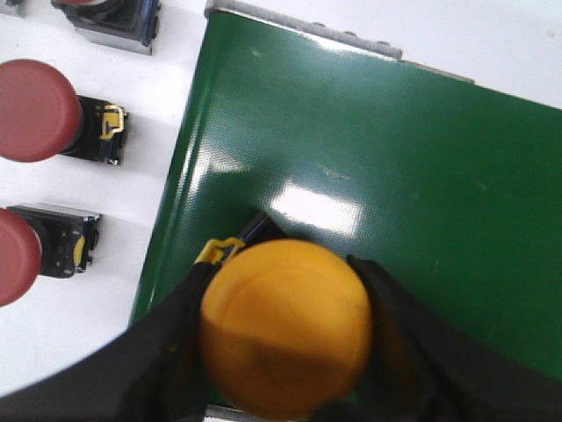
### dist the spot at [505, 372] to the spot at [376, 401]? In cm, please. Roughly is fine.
About 4 cm.

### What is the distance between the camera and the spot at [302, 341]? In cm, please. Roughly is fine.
The spot at [302, 341] sits about 9 cm away.

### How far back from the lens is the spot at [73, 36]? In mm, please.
229 mm.

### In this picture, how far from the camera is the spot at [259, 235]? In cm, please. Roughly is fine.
The depth is 15 cm.

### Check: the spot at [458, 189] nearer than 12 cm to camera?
no

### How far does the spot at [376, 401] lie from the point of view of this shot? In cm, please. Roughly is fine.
About 10 cm from the camera.

